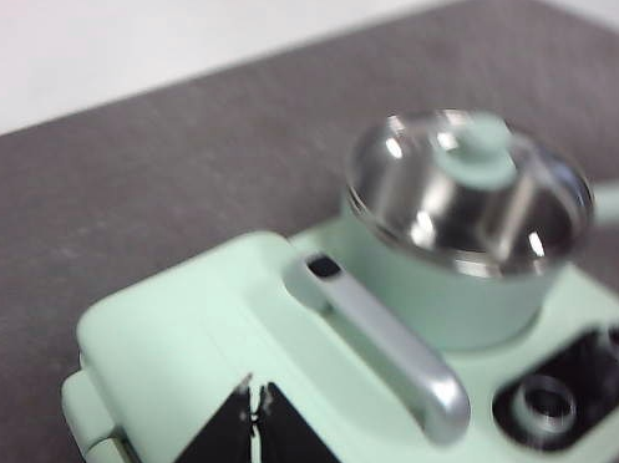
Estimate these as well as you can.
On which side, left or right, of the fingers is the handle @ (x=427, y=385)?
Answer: Pretty sure it's right.
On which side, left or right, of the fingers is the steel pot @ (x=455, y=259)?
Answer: Pretty sure it's right.
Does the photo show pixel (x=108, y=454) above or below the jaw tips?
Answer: Pixel (x=108, y=454) appears below the jaw tips in the photo.
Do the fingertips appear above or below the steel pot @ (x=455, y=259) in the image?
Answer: In the image, the fingertips are below the steel pot @ (x=455, y=259).
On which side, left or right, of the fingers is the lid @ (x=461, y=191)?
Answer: Pretty sure it's right.
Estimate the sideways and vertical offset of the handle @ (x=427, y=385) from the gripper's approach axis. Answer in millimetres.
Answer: Shift 88 millimetres right and 90 millimetres down.
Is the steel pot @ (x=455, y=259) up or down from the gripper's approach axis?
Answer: Move the gripper down.
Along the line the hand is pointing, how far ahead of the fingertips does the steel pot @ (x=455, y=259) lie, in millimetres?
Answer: Around 205 millimetres forward.
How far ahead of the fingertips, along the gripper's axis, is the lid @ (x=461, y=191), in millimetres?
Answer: Still 263 millimetres.
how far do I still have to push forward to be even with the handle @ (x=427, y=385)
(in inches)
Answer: 5.9 inches or so.
